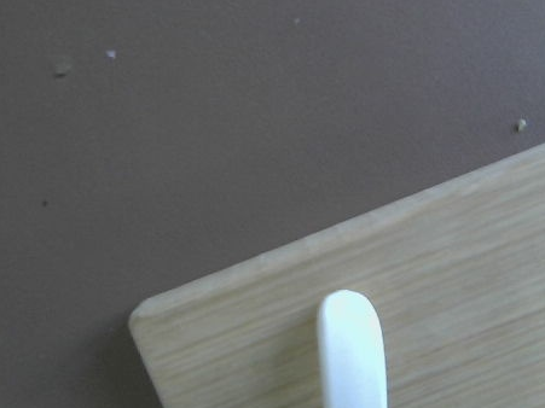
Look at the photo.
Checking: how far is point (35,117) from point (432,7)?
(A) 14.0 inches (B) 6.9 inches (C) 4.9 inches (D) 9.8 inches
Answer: (C) 4.9 inches
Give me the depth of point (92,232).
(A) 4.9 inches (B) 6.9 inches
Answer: (B) 6.9 inches
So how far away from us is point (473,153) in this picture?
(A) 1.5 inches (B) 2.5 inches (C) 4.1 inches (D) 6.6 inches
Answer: (D) 6.6 inches
